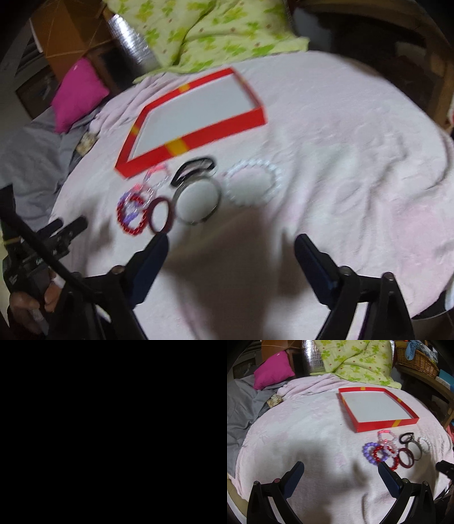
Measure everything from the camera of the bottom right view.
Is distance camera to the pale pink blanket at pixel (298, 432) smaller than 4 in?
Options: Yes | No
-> No
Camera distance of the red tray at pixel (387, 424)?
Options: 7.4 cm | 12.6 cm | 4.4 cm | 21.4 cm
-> 21.4 cm
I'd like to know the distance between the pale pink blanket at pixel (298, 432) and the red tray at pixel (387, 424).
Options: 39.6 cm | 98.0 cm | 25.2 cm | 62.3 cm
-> 25.2 cm
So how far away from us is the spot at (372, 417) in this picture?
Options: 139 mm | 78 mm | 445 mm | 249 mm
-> 249 mm
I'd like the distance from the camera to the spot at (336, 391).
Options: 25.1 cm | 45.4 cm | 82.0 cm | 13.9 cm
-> 45.4 cm
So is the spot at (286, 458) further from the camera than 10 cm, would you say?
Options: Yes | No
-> Yes
